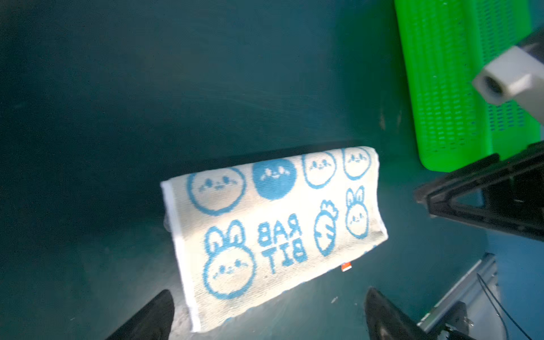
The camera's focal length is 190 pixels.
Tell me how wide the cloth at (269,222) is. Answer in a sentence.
The breadth of the cloth at (269,222) is about 12 centimeters.
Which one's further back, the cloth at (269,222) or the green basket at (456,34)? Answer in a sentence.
Of the two, the cloth at (269,222) and the green basket at (456,34), the farther is the green basket.
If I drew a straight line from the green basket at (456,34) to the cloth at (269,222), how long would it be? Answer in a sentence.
As the crow flies, the green basket at (456,34) to the cloth at (269,222) is 33 centimeters.
